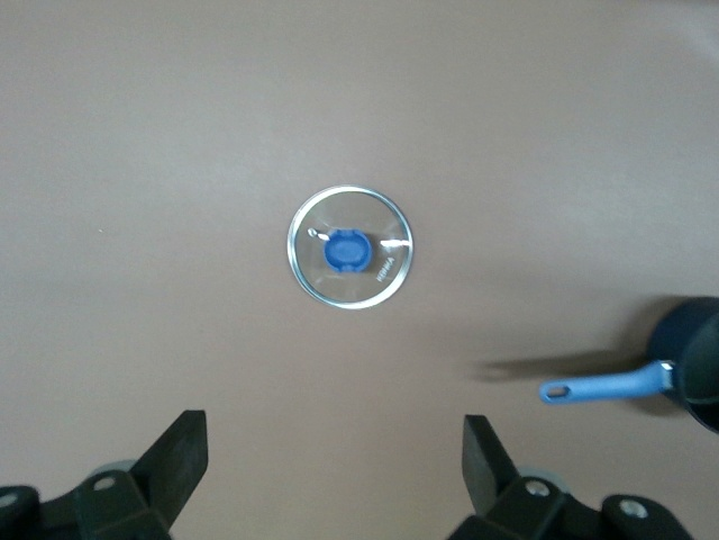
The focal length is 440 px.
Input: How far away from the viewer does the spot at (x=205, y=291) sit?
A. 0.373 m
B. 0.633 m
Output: B
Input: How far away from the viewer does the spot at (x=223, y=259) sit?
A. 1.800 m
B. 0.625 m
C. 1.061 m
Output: B
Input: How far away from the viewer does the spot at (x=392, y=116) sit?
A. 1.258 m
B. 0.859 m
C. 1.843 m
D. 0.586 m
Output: D
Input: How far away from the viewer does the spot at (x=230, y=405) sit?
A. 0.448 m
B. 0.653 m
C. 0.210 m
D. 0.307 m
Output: B
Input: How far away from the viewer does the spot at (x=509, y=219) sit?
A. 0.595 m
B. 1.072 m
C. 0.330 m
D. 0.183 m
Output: A
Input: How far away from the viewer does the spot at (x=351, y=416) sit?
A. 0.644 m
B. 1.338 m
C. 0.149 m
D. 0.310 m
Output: A
